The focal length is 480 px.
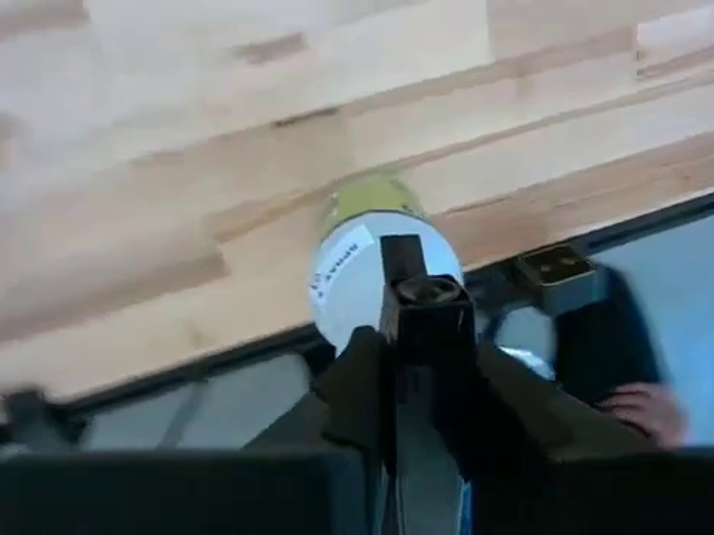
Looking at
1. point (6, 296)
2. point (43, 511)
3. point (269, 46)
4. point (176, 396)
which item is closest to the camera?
point (43, 511)

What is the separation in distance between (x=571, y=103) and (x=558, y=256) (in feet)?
0.353

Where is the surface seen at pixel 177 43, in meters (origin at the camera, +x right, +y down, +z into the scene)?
(-0.102, -0.128, 0.279)

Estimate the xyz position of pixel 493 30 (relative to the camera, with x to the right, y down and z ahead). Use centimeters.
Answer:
(8.5, -14.8, 29.5)

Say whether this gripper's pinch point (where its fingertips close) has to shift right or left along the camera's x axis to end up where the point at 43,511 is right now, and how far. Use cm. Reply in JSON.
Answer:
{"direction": "left", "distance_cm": 3.9}

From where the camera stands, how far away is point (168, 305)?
0.338 meters

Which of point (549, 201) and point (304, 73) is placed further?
point (549, 201)

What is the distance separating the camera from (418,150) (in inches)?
12.52

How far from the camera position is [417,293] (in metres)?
0.082

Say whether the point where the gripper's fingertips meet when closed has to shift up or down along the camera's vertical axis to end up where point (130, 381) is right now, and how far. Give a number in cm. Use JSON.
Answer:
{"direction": "down", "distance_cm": 6.3}

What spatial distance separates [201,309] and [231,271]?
37mm

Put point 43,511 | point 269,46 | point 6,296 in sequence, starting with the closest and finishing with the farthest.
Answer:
point 43,511
point 269,46
point 6,296

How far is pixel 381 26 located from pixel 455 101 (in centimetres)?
6.5

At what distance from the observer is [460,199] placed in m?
0.334

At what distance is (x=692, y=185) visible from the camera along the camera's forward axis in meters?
0.350

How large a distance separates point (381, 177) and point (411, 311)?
250 mm

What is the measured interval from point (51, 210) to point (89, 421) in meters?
0.163

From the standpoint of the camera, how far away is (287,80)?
0.293 meters

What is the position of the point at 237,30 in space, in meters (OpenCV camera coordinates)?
(-0.069, -0.137, 0.280)

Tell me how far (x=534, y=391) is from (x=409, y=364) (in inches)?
0.80

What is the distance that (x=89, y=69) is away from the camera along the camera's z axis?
27.9 cm

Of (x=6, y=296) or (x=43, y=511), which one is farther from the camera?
(x=6, y=296)

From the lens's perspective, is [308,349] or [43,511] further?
[308,349]

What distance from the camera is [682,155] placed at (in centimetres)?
34.0

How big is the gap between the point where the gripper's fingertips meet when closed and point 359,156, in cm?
22.7

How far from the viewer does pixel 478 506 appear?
0.079 m

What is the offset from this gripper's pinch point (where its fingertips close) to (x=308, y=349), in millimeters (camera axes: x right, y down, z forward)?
(-51, 42, 257)
